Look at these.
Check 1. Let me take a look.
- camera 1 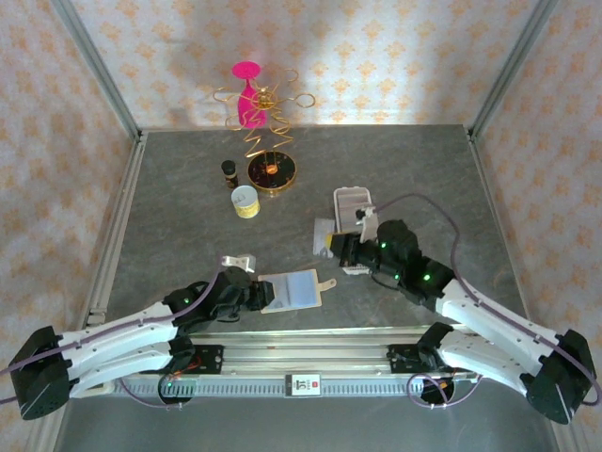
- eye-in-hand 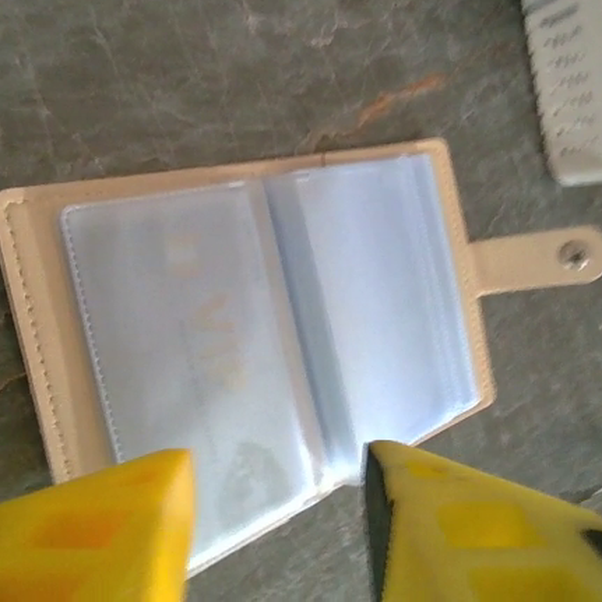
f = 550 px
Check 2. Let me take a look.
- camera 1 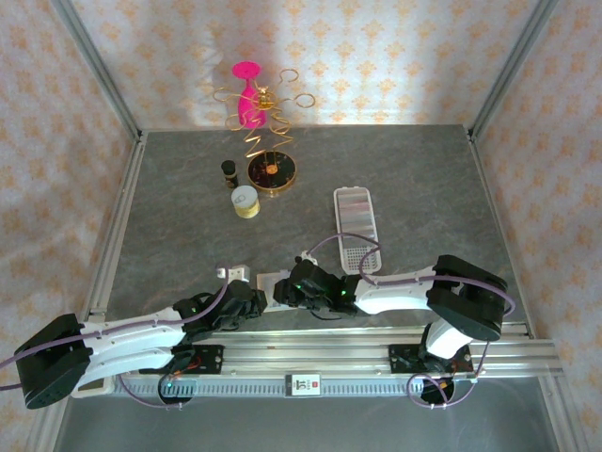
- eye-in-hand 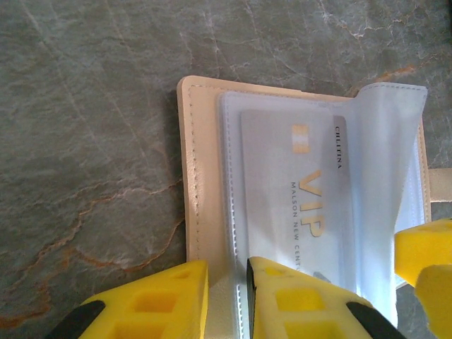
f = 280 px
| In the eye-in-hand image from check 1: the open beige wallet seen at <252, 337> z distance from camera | 15.2 cm |
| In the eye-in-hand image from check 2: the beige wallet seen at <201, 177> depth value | 9.3 cm |
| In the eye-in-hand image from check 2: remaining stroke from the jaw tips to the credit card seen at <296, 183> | 2.6 cm |
